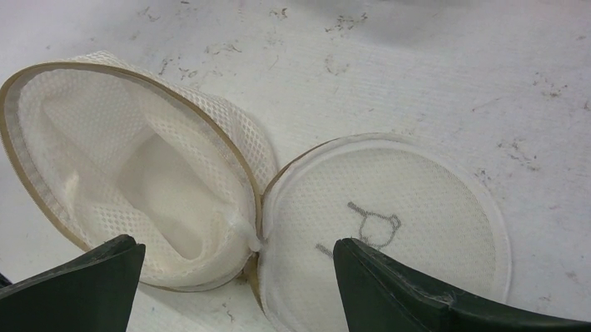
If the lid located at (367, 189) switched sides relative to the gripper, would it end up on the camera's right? no
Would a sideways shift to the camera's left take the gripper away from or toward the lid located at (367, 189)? away from
